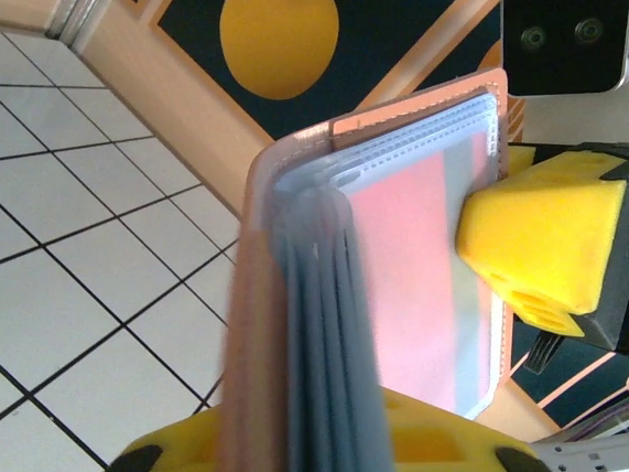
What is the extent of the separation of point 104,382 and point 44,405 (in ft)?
0.151

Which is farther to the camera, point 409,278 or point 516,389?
point 516,389

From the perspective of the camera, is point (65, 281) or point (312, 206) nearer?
point (312, 206)

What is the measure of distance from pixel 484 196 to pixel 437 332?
1.59 inches

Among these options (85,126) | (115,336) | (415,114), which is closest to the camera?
(415,114)

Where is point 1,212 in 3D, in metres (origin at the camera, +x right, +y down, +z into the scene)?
(-0.273, -0.021, 0.379)

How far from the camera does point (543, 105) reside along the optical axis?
17.3 cm

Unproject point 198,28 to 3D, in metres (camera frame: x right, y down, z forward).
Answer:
(-0.173, -0.310, 0.652)

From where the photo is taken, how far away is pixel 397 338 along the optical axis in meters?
0.111

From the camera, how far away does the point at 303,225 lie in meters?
0.074

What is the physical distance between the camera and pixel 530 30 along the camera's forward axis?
0.160 m

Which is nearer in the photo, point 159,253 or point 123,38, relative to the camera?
point 159,253

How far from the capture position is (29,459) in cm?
27.1

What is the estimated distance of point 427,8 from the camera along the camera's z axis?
0.574 meters

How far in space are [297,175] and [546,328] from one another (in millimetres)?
102

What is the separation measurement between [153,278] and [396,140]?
404 millimetres

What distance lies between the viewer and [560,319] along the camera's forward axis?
0.121 meters

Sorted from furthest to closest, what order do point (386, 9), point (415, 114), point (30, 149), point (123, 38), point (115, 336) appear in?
1. point (123, 38)
2. point (386, 9)
3. point (30, 149)
4. point (115, 336)
5. point (415, 114)

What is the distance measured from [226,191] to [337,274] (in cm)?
66.4

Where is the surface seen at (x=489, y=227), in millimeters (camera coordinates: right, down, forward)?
(45, -2, 111)

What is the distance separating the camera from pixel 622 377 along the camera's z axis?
649 mm

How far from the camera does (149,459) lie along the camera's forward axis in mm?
61

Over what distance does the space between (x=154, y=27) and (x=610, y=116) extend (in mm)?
675
